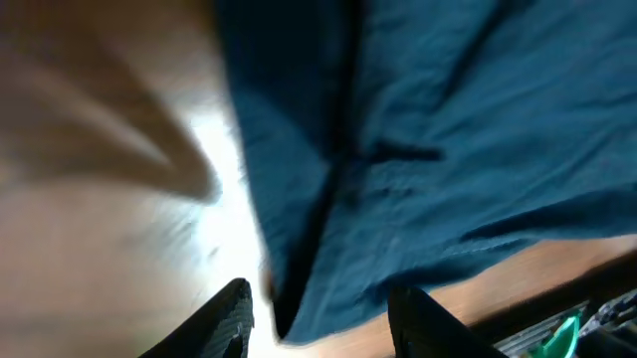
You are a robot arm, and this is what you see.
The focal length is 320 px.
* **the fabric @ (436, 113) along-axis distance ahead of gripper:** 5.4 cm
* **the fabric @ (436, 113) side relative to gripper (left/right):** right
